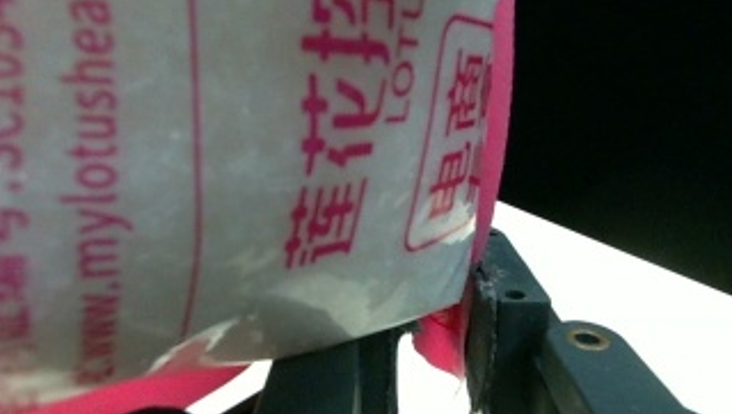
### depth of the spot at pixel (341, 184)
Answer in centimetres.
5.7 centimetres

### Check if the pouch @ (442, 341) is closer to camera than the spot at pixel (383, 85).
no

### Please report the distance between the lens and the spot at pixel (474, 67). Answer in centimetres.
6.1 centimetres

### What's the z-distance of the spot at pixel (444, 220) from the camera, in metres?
0.069 metres

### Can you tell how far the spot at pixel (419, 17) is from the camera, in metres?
0.052 metres

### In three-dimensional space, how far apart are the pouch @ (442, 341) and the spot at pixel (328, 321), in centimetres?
3.1 centimetres

